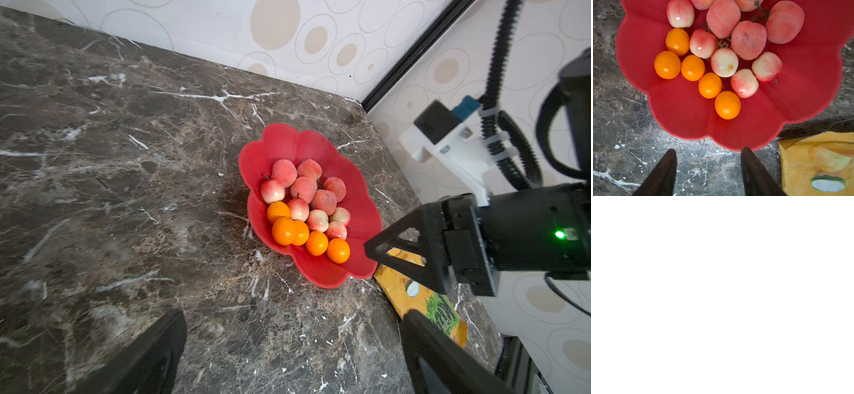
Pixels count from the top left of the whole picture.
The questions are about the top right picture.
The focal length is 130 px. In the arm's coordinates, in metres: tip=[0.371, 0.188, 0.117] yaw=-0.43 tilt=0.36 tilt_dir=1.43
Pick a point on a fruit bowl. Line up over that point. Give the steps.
Fruit bowl: pixel (813, 97)
Spot straight below the gripper: (715, 117)
Offset right in the image: about 0.109 m
Offset up in the image: about 0.029 m
Image right, in the arm's axes = (cos(yaw), sin(yaw)) = (cos(-0.43), sin(-0.43)) = (0.909, -0.417)
Image up, in the arm's axes = (-sin(yaw), cos(yaw)) = (0.417, 0.909)
Move = offset right * image right + offset up * image up = 0.109 * (0.909, -0.417) + 0.029 * (0.417, 0.909) = (0.111, -0.019) m
New position = tip + move = (0.371, 0.188) + (0.111, -0.019) = (0.482, 0.169) m
Length of the move = sqrt(0.111^2 + (-0.019)^2) = 0.113 m
Already lined up (within 0.02 m)? 0.113 >= 0.02, so no
